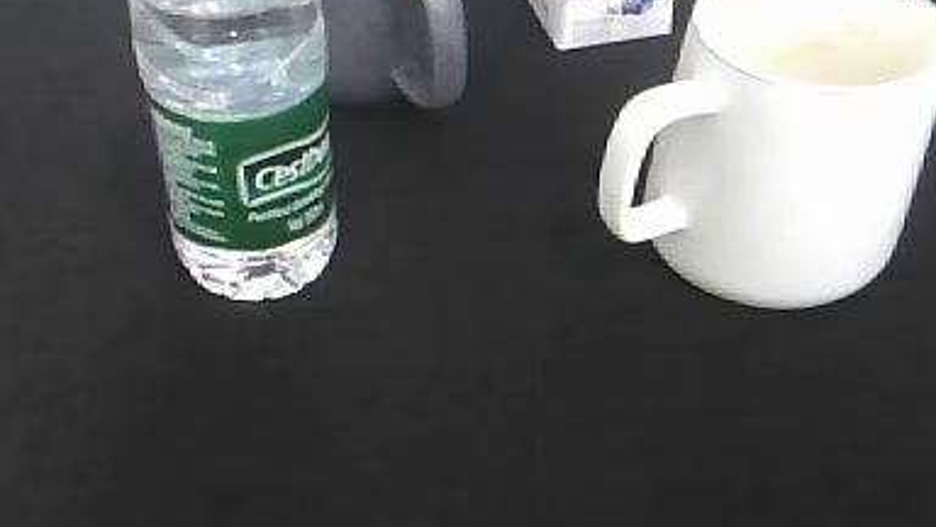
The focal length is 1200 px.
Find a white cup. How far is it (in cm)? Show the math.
Position in the image: (800, 123)
Edge pixels: (653, 87), (919, 175)
Apparent size = sqrt((919 - 653)**2 + (175 - 87)**2) = 280 px
Real size ~ 9.4 cm
Distance from the camera = focal length * real size / apparent size = 1200 * 9.4 / 280 = 40.3 cm
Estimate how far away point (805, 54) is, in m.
0.392
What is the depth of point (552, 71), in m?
0.516
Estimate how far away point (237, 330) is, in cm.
40.6
